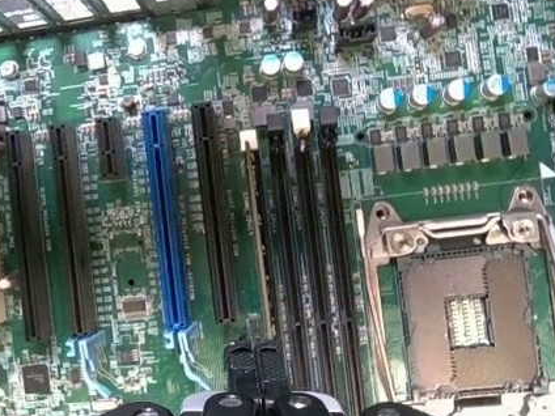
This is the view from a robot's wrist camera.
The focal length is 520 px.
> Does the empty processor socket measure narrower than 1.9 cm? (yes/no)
No
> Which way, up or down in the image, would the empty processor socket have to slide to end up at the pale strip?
Up
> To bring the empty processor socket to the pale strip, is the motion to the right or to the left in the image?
Left
